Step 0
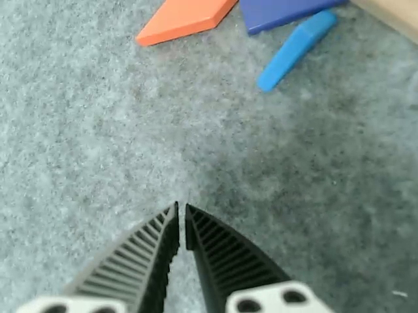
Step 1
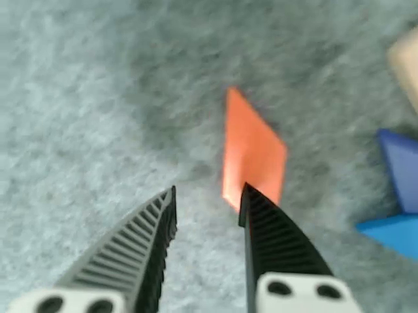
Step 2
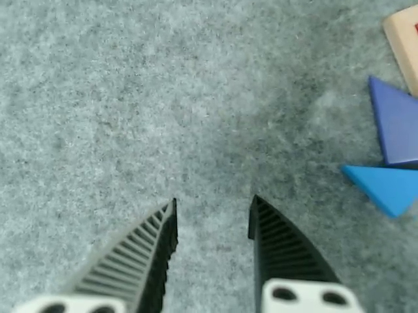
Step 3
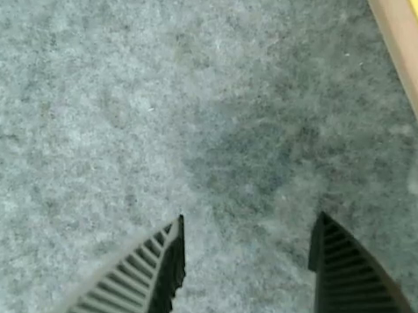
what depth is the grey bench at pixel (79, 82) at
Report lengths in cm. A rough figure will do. Approximately 15 cm.
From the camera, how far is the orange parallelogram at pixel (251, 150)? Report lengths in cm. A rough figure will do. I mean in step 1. Around 12 cm.
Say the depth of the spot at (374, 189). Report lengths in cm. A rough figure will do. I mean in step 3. Maybe 13 cm.
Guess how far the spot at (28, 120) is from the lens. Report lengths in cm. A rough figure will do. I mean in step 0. Somewhere near 19 cm.
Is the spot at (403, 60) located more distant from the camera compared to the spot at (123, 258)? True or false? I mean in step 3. true
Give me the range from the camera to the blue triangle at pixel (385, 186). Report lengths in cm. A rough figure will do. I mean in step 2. 13 cm.
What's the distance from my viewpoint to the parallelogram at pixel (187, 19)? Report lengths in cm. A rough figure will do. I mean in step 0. The camera is 14 cm from the parallelogram at pixel (187, 19).
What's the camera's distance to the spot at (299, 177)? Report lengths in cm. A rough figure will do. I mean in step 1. 13 cm.
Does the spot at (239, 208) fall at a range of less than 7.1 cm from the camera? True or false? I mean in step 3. false
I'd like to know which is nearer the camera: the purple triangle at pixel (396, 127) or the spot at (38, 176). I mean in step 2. The nearer one is the purple triangle at pixel (396, 127).
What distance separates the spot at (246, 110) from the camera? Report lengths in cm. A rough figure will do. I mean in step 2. It's 15 cm away.
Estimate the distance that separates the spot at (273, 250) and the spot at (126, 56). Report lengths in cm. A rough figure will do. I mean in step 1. About 9 cm apart.
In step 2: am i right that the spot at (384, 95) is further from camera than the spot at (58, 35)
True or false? false
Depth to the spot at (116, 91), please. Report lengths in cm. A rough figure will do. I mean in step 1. Somewhere near 12 cm.
